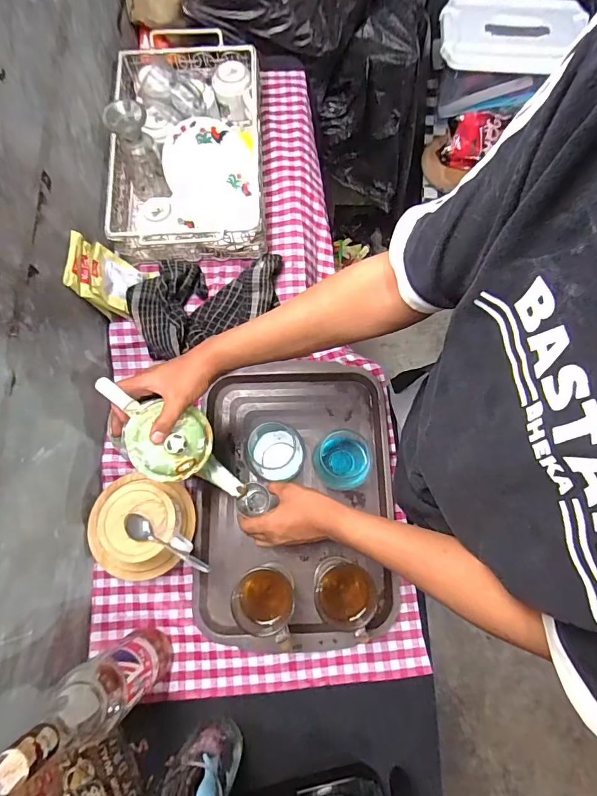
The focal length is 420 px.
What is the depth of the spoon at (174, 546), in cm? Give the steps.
Edges: (124, 523), (209, 567)
True span across the view ≈ 12.8 cm
Span in pixels = √((209 - 124)² + (567 - 523)²) = 96 px
Distance from the camera = focal length · true span / span in pixels = 420 · 12.8 / 96 = 56.0 cm
